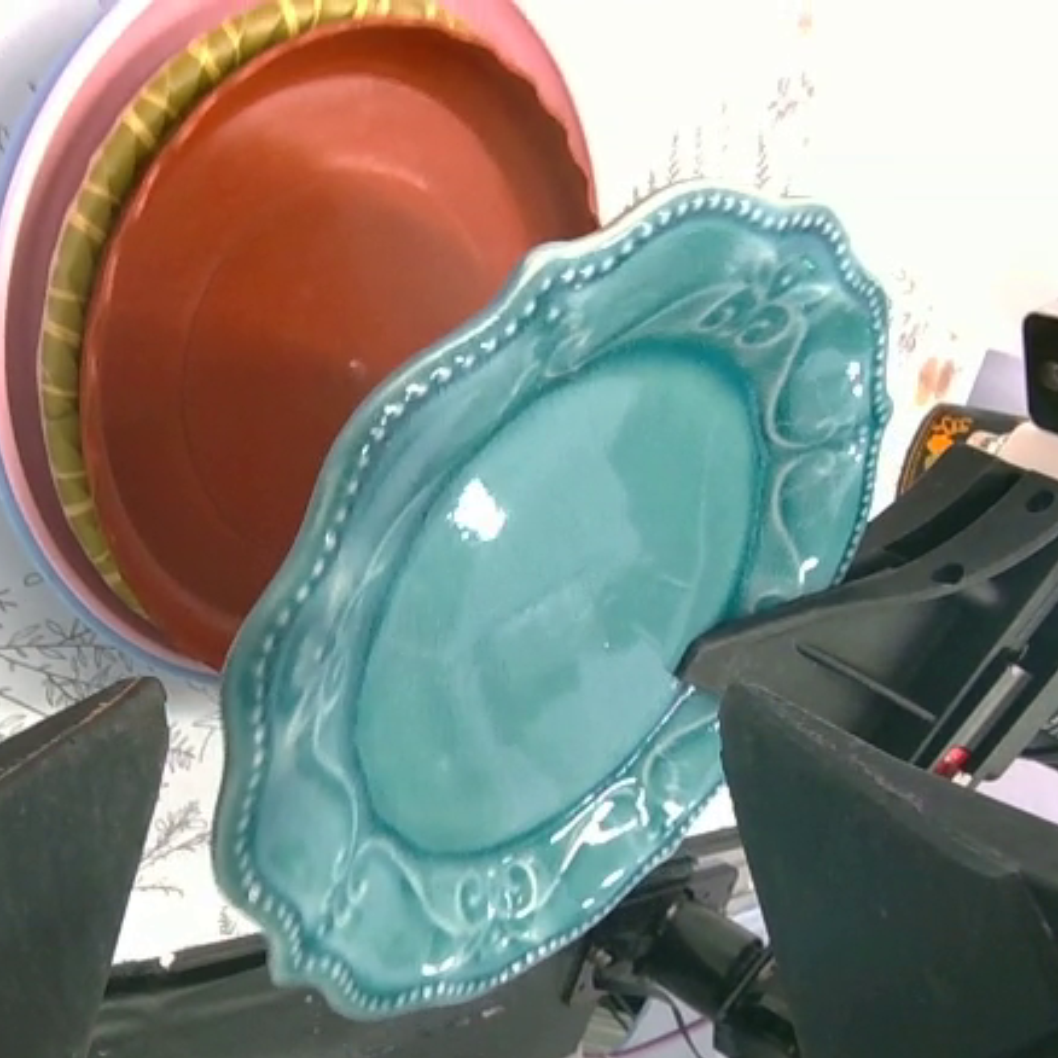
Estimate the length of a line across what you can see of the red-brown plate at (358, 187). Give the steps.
Actual size ≈ 14.7 cm
Edge pixels: (100, 513), (492, 54)
Size in pixels = sqrt((492 - 100)^2 + (513 - 54)^2) = 604 px
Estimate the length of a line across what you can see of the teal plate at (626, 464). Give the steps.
Actual size ≈ 17.8 cm
Edge pixels: (318, 986), (760, 204)
Size in pixels = sqrt((760 - 318)^2 + (986 - 204)^2) = 898 px
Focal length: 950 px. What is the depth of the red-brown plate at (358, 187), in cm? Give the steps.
Depth = focal length * actual size / size in pixels = 950 * 14.7 / 604 = 23.1 cm
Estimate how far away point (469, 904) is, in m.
0.240
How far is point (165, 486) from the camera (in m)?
0.231
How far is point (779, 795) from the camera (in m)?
0.123
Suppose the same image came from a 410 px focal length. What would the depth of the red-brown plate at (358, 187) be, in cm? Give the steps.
Depth = focal length * actual size / size in pixels = 410 * 14.7 / 604 = 10.0 cm
